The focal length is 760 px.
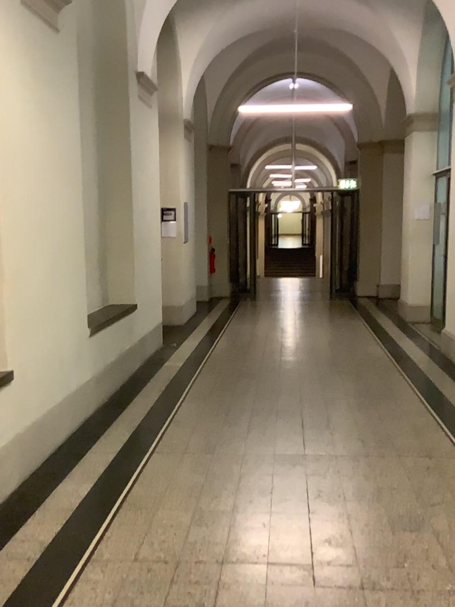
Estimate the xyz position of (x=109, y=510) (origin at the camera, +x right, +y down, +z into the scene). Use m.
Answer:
(-0.61, 1.08, 3.94)

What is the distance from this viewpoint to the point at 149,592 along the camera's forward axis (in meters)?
3.07

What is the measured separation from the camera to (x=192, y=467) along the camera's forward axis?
15.1 feet

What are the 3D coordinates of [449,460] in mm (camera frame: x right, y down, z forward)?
(1370, 971, 4677)

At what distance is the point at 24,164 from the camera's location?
4517 mm

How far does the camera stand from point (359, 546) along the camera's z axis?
3.49 meters

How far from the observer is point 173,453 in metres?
4.90

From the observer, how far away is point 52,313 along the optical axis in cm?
493

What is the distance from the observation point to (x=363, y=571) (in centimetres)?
324

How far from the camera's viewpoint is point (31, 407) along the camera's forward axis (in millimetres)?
4588

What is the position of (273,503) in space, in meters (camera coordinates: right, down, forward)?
(0.25, 1.06, 4.03)

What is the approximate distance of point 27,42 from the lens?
181 inches
